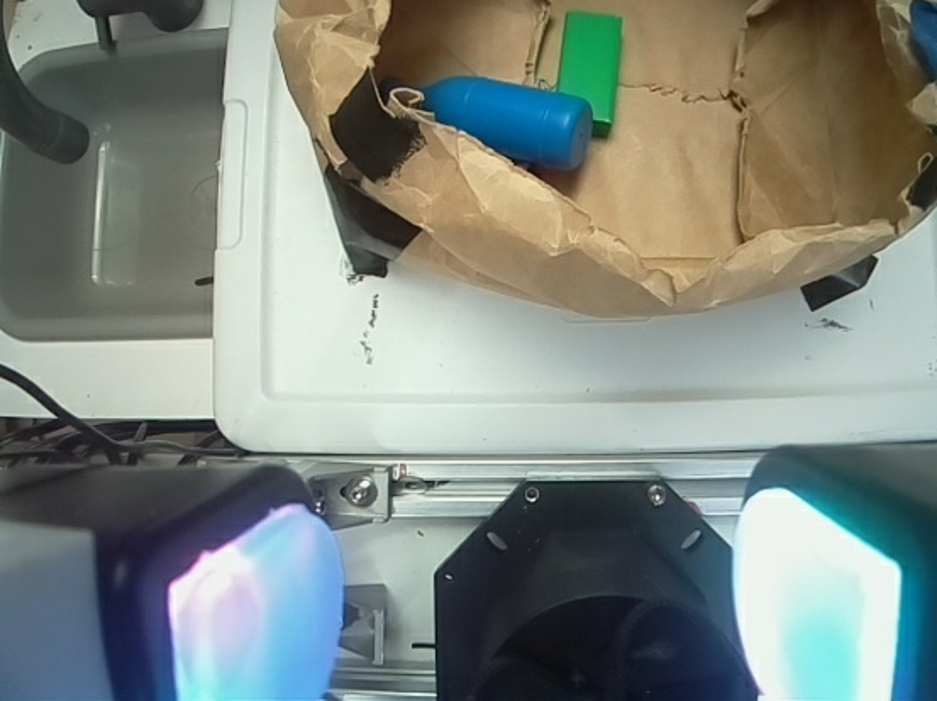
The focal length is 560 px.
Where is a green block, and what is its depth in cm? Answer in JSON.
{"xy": [592, 68], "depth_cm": 28.1}
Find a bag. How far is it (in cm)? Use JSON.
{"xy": [559, 236], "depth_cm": 16.8}
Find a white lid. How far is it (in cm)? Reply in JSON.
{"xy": [593, 371], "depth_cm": 28.5}
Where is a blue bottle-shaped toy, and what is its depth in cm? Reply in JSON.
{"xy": [510, 119], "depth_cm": 25.8}
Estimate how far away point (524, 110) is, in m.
0.256
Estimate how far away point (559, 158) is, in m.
0.257
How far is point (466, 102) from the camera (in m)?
0.264
